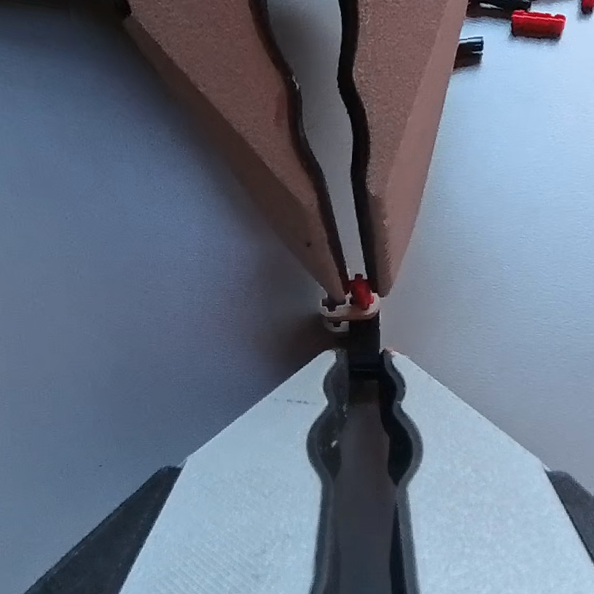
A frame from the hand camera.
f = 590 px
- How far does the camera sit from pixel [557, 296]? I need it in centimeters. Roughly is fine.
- 15 cm, roughly.
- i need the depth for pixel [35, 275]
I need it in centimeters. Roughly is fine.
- Pixel [35, 275] sits about 19 cm away.
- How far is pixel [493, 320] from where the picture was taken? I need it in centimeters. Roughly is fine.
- 15 cm.
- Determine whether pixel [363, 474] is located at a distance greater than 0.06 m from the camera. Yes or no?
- Yes
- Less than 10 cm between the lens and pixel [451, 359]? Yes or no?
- No
